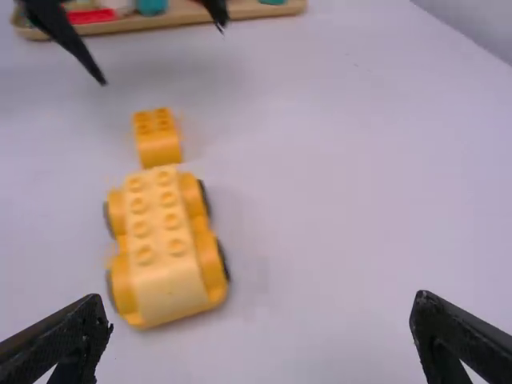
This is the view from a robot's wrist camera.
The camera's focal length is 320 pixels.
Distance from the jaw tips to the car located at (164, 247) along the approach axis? 2.4 inches
